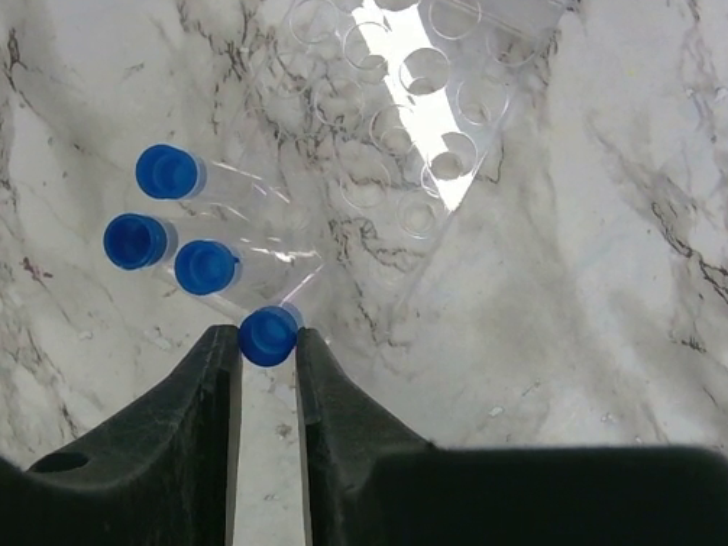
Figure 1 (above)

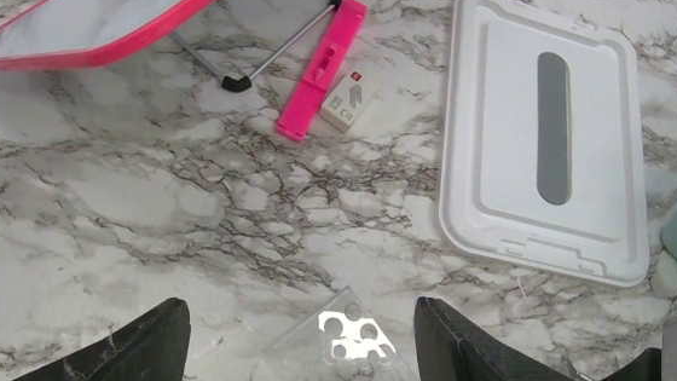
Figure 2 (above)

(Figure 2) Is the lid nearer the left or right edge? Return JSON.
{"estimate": "right"}
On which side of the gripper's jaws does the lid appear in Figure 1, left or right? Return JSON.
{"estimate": "left"}
